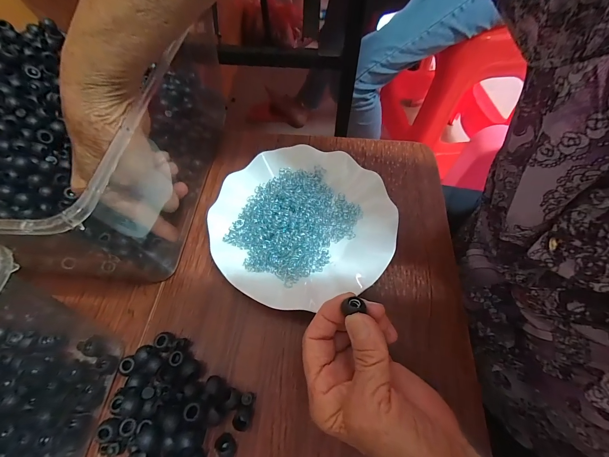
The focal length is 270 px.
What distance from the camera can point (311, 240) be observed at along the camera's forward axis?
28.1cm

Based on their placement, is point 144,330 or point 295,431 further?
point 144,330

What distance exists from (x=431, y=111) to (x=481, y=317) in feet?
2.094

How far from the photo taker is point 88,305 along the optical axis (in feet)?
0.850

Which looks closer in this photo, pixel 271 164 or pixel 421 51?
pixel 271 164

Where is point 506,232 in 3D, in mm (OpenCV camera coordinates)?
(150, 3, 204)

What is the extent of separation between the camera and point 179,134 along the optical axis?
323 mm

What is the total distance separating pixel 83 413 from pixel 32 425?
0.033 metres

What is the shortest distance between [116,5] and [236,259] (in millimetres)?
193

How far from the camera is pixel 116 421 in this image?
0.672 feet

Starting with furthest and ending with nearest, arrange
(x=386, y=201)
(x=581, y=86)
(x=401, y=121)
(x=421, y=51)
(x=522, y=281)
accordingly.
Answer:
(x=401, y=121) > (x=421, y=51) > (x=386, y=201) > (x=522, y=281) > (x=581, y=86)

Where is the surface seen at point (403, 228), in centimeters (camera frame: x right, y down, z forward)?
(10.7, 0.0, 29.7)

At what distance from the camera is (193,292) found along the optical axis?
10.49 inches

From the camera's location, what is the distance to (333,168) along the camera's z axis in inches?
12.41

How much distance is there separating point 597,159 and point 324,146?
0.265 metres

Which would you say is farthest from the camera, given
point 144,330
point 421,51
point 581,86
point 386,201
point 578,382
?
point 421,51

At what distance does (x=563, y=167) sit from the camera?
148 mm

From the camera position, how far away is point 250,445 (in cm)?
20.5

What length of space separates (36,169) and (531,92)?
40.2cm

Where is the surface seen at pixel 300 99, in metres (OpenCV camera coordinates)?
(-0.016, -0.511, 1.089)

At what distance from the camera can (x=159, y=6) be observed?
0.531 feet

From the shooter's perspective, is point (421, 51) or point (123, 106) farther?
point (421, 51)

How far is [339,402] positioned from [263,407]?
0.081 meters
